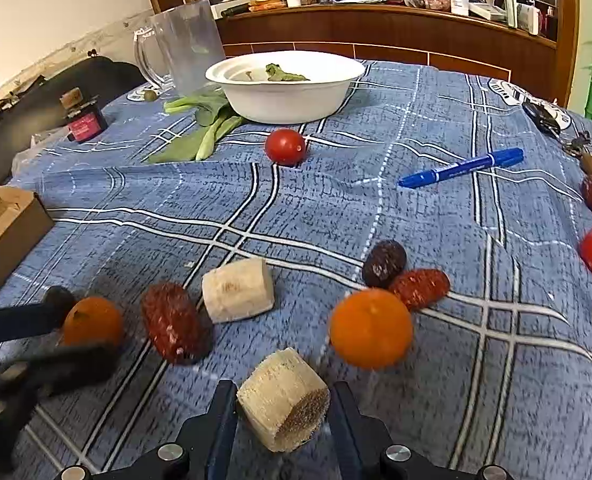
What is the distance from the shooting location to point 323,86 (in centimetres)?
25.9

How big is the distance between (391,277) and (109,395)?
5.91 inches

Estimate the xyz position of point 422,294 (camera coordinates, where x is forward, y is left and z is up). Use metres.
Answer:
(0.138, -0.057, -0.023)

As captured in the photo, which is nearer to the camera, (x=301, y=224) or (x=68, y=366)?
(x=68, y=366)

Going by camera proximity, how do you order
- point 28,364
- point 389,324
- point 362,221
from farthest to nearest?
1. point 362,221
2. point 389,324
3. point 28,364

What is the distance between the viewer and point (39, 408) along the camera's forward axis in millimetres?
126

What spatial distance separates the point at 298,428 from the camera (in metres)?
0.10

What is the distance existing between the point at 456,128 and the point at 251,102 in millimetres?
189

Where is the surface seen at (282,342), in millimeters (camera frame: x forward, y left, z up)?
(143, 6, -46)

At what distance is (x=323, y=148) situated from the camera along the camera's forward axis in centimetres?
26.2

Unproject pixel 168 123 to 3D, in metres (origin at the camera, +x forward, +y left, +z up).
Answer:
(0.368, 0.152, 0.150)

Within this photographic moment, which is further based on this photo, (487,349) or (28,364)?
(487,349)

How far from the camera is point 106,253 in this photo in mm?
208

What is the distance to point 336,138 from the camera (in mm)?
271

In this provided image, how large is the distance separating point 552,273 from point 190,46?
0.43 metres

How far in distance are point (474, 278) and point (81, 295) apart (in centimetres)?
23.5

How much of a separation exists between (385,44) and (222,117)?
618mm

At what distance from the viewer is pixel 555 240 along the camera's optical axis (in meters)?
0.16

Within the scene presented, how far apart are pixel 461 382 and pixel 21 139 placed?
1407 mm

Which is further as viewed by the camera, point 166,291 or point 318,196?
point 318,196

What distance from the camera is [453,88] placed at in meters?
0.35

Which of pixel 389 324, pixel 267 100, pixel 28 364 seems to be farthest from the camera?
pixel 267 100

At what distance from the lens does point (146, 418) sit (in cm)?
12.1
